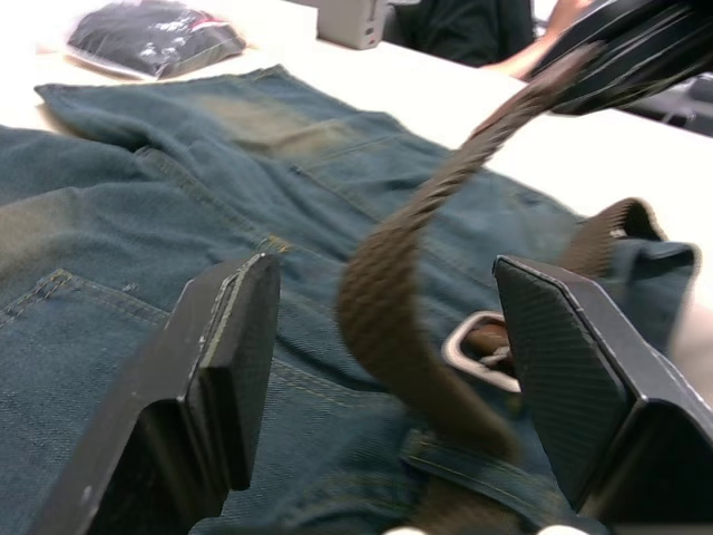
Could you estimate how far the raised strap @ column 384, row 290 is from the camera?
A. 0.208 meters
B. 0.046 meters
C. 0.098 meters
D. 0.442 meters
C.
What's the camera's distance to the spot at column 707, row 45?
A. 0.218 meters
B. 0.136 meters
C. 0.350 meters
B.
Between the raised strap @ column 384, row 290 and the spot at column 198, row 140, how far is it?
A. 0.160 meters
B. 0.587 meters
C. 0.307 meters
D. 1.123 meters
C.
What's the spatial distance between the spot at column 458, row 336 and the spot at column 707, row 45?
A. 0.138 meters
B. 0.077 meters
A.
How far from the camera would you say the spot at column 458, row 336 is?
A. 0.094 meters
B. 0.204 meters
B.
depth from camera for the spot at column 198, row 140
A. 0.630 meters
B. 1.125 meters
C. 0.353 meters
C.
